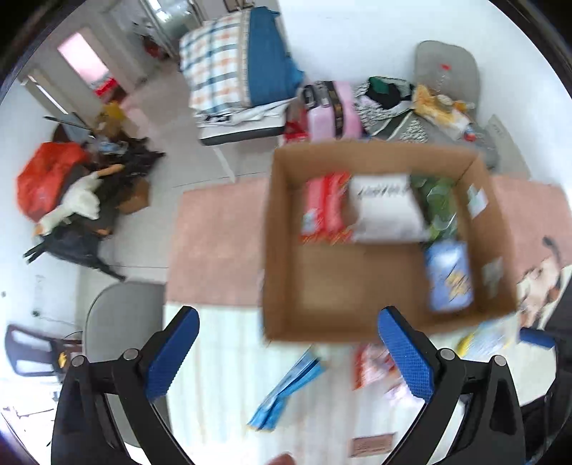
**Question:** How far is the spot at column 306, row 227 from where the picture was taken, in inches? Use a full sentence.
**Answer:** The estimated depth of the spot at column 306, row 227 from the camera is 12.0 inches.

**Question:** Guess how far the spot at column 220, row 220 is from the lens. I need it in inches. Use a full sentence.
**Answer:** The camera is separated from the spot at column 220, row 220 by 15.2 inches.

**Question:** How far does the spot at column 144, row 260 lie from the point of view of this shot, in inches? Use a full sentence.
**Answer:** Seen from the camera, the spot at column 144, row 260 lies at a depth of 48.7 inches.

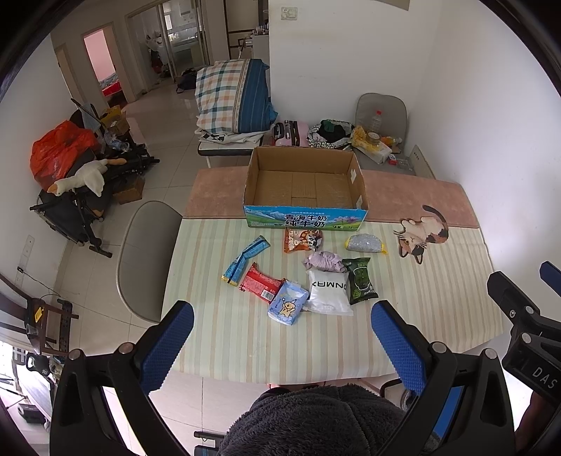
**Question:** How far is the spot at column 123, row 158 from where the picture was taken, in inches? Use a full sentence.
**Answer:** The estimated depth of the spot at column 123, row 158 from the camera is 56.8 inches.

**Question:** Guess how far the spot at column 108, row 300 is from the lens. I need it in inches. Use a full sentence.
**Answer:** The camera is separated from the spot at column 108, row 300 by 45.1 inches.

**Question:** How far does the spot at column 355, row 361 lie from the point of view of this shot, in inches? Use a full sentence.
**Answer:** Seen from the camera, the spot at column 355, row 361 lies at a depth of 17.4 inches.

